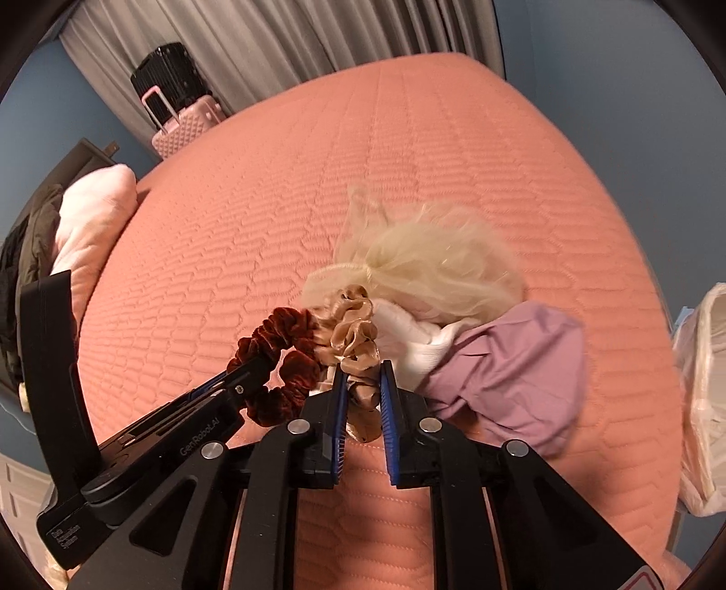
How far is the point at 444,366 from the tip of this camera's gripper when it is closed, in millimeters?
41

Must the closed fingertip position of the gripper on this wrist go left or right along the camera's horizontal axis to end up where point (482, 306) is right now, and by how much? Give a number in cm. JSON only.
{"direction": "right", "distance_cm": 6.1}

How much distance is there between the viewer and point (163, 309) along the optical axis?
34.7 cm

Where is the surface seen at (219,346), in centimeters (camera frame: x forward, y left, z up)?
(27.2, 15.6, -4.4)

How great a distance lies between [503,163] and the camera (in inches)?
10.99

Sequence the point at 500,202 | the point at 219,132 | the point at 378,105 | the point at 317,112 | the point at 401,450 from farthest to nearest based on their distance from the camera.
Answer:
the point at 219,132 > the point at 317,112 > the point at 378,105 > the point at 500,202 > the point at 401,450

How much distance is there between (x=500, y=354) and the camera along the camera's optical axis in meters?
0.127

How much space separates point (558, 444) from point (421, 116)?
481mm

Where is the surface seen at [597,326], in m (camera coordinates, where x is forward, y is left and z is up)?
(0.166, -0.184, -0.017)

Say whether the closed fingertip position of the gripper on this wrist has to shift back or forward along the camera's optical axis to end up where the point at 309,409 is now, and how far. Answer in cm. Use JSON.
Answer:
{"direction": "back", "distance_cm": 4.2}

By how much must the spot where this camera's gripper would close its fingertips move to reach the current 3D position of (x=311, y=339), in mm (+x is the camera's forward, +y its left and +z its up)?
(17, 29, 18)

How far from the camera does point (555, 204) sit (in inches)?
9.10

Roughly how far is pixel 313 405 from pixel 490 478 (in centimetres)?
6.1

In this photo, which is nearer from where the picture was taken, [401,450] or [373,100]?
[401,450]

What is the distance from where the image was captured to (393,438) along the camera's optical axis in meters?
0.073

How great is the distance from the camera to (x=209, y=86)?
1073mm

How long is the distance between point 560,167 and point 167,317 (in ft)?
1.857

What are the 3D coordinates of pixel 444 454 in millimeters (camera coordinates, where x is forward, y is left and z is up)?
(63, -20, -39)

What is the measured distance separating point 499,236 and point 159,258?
0.567 meters

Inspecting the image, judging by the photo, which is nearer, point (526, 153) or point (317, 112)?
point (526, 153)

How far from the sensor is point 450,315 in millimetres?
143

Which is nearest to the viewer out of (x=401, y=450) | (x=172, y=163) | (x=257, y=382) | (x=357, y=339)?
(x=401, y=450)

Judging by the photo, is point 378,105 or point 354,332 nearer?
point 354,332

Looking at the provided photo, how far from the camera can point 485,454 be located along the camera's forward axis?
0.067 meters

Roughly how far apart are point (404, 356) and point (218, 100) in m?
1.846

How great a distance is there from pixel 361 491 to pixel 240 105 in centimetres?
184.2

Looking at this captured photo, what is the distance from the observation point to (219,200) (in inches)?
17.83
